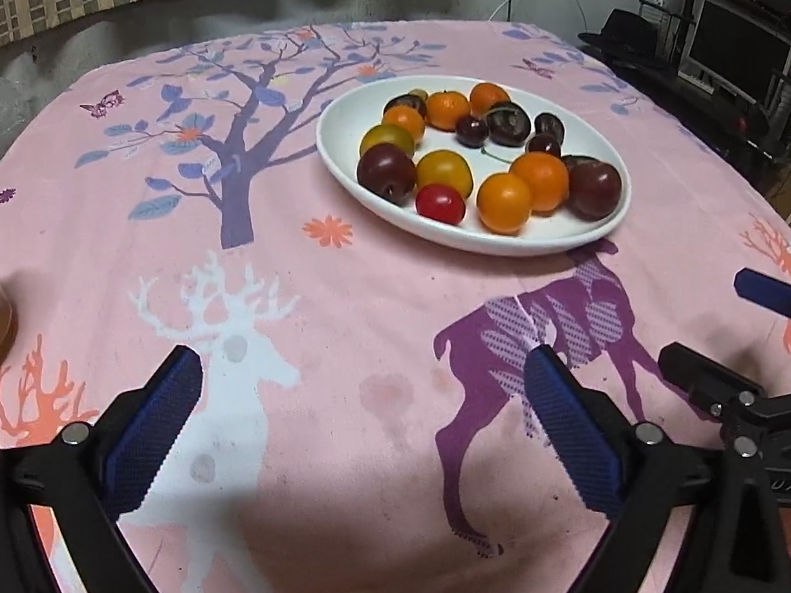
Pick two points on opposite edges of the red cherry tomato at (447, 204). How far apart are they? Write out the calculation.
Actual span ≈ 3.1 cm
Edge pixels: (416, 194), (465, 210)
Span in pixels = √((465 − 416)² + (210 − 194)²) = 52 px
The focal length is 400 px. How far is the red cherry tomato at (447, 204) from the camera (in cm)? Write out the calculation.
Depth = focal length × actual span ÷ span in pixels = 400 × 3.1 ÷ 52 = 23.8 cm
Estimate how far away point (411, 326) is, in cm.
20.9
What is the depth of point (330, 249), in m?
0.246
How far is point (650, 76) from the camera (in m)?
0.896
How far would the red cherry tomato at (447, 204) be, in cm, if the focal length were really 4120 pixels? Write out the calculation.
Depth = focal length × actual span ÷ span in pixels = 4120 × 3.1 ÷ 52 = 245.6 cm
